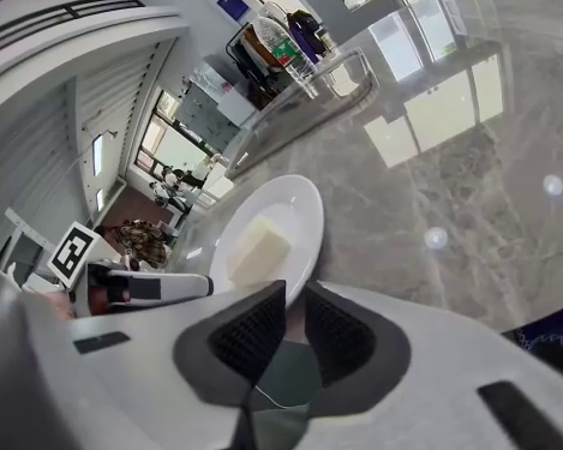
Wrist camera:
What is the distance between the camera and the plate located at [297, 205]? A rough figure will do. The camera is 153mm from the plate located at [297, 205].
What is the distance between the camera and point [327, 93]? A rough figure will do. The camera is 245mm from point [327, 93].
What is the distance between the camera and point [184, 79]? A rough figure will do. The camera is 2231mm from point [184, 79].
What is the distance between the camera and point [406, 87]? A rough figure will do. The camera is 125mm from point [406, 87].
